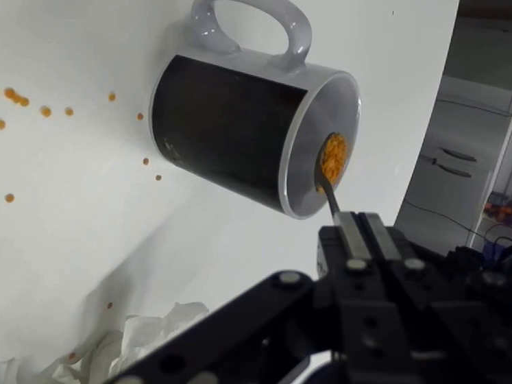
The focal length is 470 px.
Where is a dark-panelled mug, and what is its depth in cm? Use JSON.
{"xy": [231, 127], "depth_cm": 24.5}
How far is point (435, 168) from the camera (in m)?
2.471
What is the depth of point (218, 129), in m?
0.250
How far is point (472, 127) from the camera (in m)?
2.212
